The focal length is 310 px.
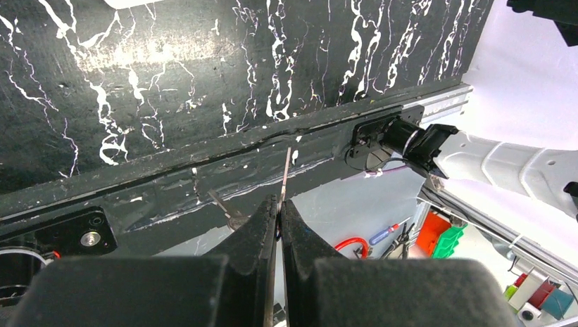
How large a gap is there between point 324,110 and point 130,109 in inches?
11.09

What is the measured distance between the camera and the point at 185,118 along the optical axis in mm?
353

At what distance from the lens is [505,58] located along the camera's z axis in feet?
2.146

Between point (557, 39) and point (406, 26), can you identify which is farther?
point (557, 39)

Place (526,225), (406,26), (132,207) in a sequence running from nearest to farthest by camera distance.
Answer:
(132,207), (406,26), (526,225)

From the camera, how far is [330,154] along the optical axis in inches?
21.57

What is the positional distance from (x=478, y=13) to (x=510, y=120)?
0.811 ft

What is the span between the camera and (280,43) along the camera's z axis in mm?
378

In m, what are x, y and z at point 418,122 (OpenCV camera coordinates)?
(0.276, -0.087, 0.652)

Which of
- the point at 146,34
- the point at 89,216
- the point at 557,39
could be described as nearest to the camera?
the point at 146,34

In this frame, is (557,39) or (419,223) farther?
(419,223)

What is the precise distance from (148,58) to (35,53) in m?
0.089

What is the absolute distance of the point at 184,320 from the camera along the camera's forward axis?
0.029m

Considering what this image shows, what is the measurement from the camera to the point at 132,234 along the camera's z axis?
0.385 m

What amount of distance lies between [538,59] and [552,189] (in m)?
0.411

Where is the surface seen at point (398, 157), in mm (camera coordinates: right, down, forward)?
(242, -14, 681)

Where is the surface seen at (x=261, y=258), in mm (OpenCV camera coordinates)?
(-7, 23, 74)

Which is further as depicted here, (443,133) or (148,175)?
(443,133)

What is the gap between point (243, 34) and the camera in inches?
13.59

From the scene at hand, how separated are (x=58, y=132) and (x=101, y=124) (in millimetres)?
37

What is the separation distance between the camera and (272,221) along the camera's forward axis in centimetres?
10.9

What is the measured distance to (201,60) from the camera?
331 millimetres

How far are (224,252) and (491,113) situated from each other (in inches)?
31.95
